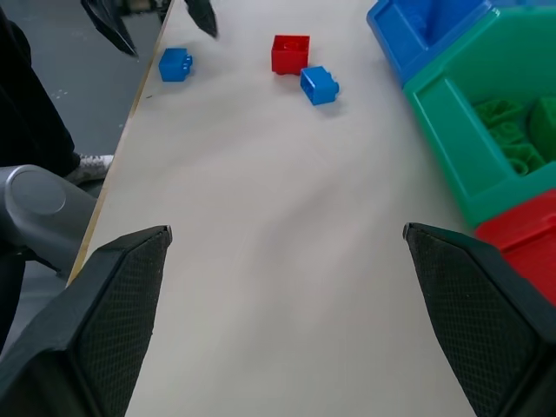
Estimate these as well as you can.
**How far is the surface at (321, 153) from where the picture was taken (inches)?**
about 9.6 in

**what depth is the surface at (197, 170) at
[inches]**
about 9.3 in

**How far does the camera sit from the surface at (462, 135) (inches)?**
about 7.4 in

